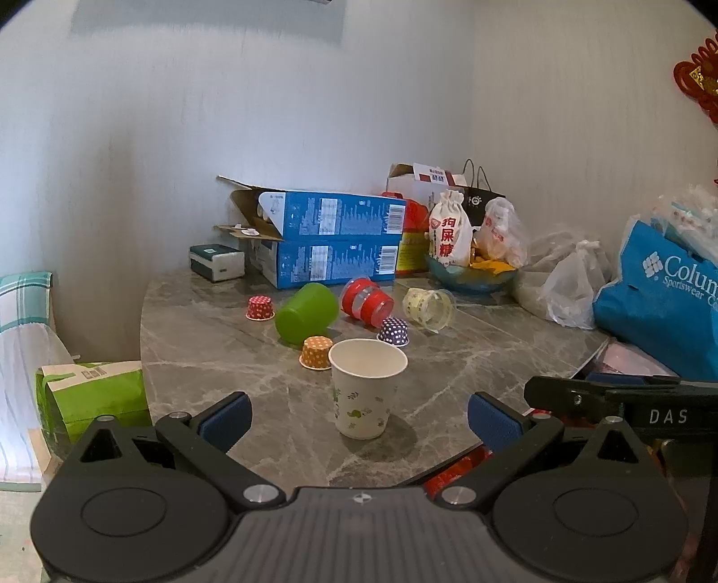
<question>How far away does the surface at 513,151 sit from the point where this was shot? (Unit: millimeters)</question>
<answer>1007</answer>
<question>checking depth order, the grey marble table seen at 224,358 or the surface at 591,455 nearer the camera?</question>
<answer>surface at 591,455</answer>
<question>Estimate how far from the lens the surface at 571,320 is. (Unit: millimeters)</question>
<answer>622</answer>
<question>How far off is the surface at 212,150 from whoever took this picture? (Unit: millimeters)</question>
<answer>699</answer>
